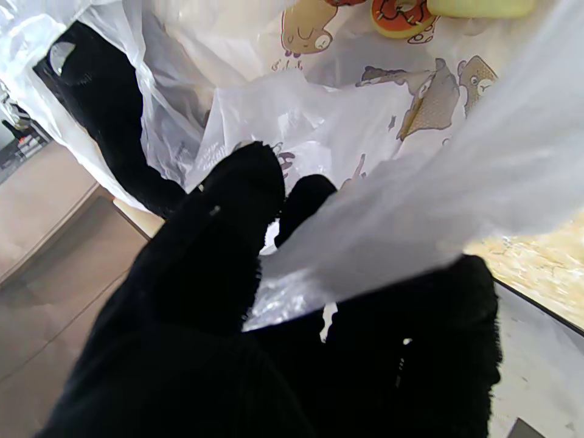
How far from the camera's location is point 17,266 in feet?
2.432

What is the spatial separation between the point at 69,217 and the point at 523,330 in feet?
3.108

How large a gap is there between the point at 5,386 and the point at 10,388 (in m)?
0.014

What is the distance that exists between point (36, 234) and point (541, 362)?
1.035 meters

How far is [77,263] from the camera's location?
28.30 inches

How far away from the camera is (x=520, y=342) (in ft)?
1.773

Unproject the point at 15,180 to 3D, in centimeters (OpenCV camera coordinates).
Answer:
(-71.9, -10.0, 78.5)

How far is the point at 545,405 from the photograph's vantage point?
1.618ft

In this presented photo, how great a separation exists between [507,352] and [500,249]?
179 millimetres

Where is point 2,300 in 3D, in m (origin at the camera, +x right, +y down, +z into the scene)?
(-0.669, 0.189, 0.689)

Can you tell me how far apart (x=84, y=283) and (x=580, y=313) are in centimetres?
85.5

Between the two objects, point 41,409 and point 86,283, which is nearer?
point 41,409

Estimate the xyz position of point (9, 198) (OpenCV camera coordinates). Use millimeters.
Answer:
(-726, -53, 773)

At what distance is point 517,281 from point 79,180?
923 millimetres

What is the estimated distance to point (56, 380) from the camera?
1.819 feet

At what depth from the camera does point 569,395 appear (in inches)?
19.65

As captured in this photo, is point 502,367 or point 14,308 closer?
point 502,367

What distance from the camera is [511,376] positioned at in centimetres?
51.6

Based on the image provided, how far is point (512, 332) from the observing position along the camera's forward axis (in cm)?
54.9

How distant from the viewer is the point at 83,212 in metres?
0.785

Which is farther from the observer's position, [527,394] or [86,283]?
[86,283]
